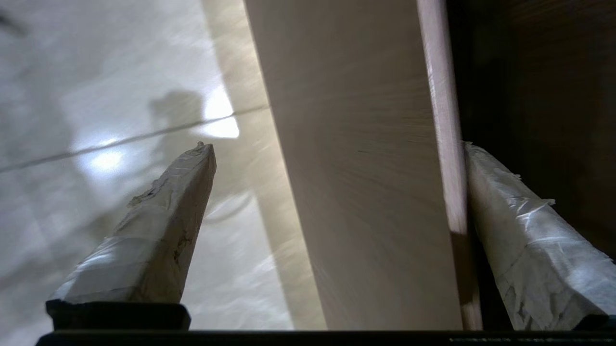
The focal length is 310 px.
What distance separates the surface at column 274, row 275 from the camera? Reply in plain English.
The surface at column 274, row 275 lies at roughly 58.6cm from the camera.
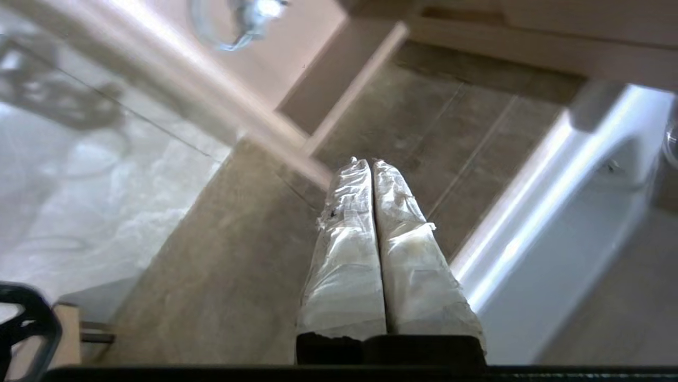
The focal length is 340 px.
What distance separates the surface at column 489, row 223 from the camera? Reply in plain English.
The surface at column 489, row 223 lies at roughly 41.7cm from the camera.
